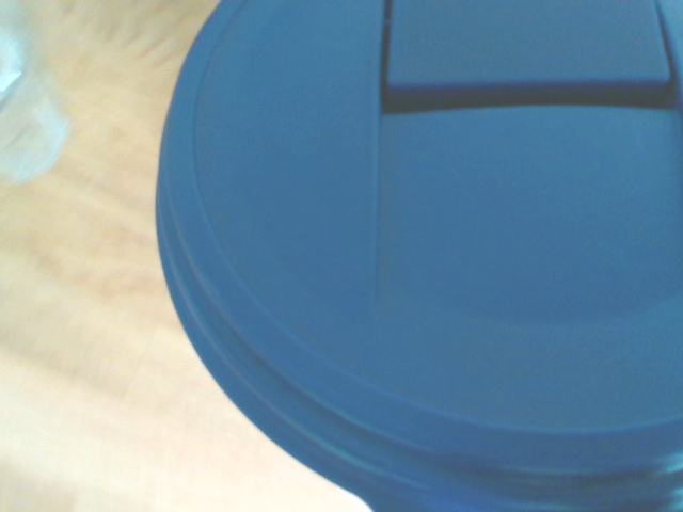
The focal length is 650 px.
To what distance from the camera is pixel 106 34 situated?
0.431 metres

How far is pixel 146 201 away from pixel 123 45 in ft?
0.343

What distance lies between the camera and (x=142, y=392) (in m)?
0.421

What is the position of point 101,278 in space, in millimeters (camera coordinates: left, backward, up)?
(157, -424, -19)

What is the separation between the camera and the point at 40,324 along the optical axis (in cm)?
41.2

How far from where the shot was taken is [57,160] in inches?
16.65

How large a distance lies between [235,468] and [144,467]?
0.057 meters

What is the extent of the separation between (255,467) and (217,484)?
2.7 cm

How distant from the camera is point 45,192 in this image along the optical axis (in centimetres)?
42.1

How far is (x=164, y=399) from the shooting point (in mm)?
423

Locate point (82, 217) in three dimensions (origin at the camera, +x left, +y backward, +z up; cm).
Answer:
(16.9, -42.5, 2.1)

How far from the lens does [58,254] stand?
1.376ft

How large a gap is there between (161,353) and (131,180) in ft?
0.381

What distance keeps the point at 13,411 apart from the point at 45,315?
0.062m

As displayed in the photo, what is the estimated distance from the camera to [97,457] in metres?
0.415

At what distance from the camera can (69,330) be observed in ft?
1.364

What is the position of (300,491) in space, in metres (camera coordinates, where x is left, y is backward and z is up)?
(0.028, -0.437, -0.162)

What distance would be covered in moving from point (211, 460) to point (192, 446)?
0.051 ft
